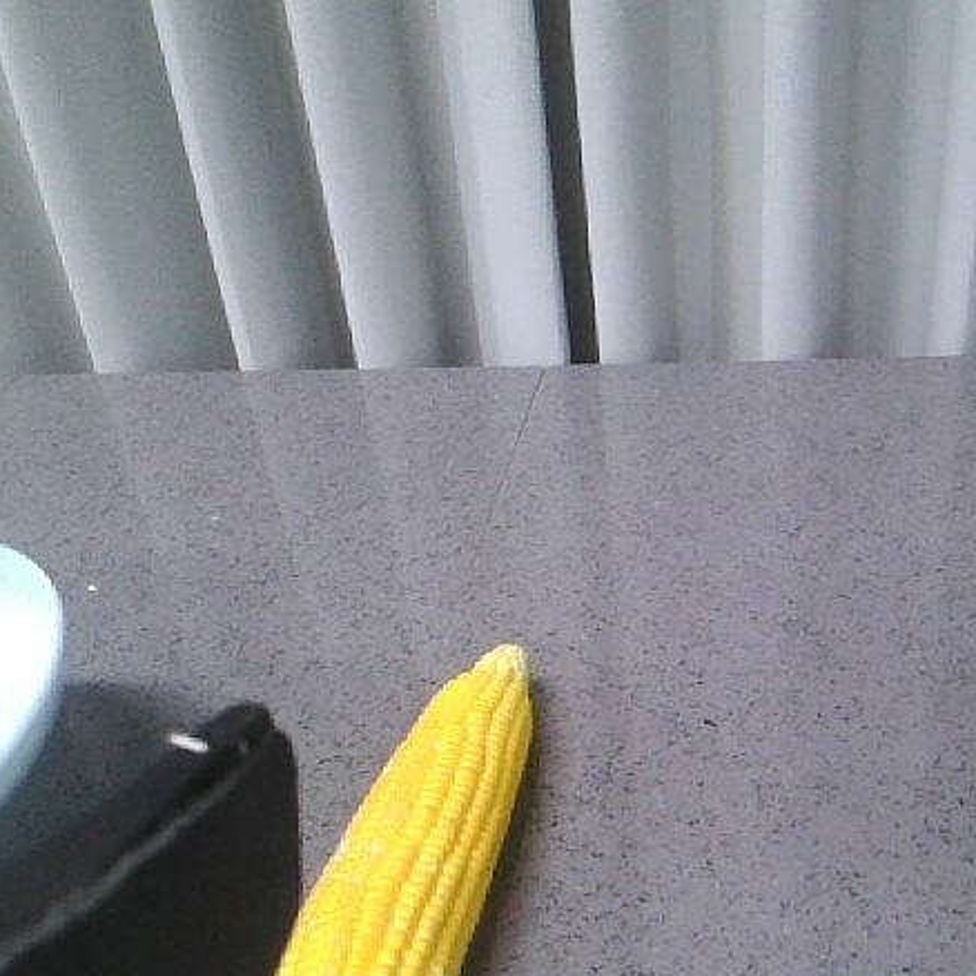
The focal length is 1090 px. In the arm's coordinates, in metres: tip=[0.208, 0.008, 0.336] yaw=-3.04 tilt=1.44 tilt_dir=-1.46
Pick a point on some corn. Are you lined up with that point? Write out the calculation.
Corn: at (386, 921)
Where the gripper would land if it went straight down: below the image
Error right in the image ≈ -0.091 m
Error up in the image ≈ 0.133 m
Image right, in the arm's axes = (cos(yaw), sin(yaw)) = (cos(-3.04), sin(-3.04)) = (-0.995, -0.101)
Image up, in the arm's axes = (-sin(yaw), cos(yaw)) = (0.101, -0.995)
Move = error right × image right + error up × image up = -0.091 × (-0.995, -0.101) + 0.133 × (0.101, -0.995) = (0.104, -0.123) m
Target = tip + move = (0.208, 0.008) + (0.104, -0.123) = (0.312, -0.115) m
Distance to move = √(0.104² + (-0.123)²) = 0.161 m
Lined up (within 0.02 m)? 0.161 ≥ 0.02, so no
